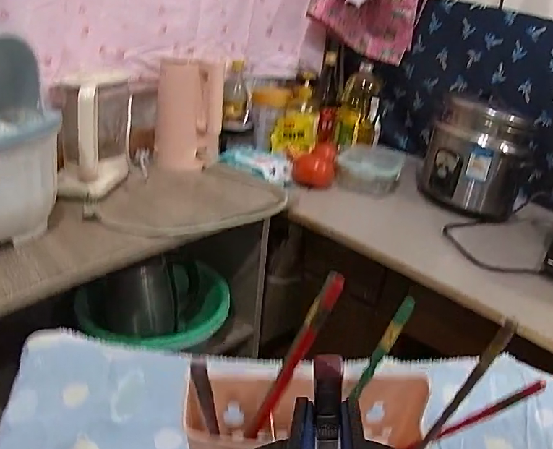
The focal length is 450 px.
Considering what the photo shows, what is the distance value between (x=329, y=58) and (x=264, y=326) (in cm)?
76.1

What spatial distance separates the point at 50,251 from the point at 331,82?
0.875m

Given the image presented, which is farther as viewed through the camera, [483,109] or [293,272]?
[293,272]

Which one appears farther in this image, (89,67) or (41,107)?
(89,67)

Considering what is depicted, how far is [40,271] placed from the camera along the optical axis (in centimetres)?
57.2

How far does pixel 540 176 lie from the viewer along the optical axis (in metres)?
1.086

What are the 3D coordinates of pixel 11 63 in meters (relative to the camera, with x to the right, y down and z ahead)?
(-0.454, -0.288, 0.629)

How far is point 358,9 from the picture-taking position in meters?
1.178

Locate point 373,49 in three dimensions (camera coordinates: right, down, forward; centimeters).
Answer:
(27.6, -53.7, 125.6)

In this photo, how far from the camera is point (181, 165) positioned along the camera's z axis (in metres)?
0.961

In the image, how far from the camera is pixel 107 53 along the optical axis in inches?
34.03

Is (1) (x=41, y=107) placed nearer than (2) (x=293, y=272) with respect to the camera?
Yes

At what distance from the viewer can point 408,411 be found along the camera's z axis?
0.336m

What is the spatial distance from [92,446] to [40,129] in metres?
0.433

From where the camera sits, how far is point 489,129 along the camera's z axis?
881mm

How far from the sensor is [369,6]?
1.193 meters

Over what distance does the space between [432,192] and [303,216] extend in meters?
0.335
